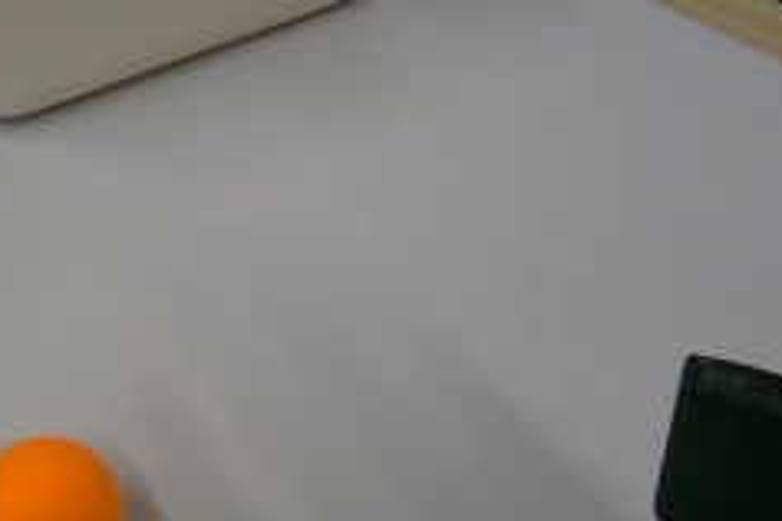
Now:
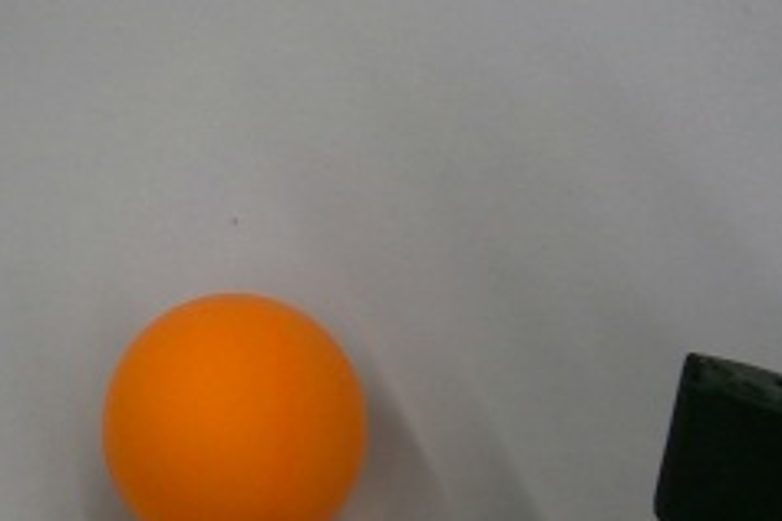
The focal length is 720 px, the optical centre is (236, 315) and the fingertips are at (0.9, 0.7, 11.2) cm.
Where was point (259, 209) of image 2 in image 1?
[69, 389]
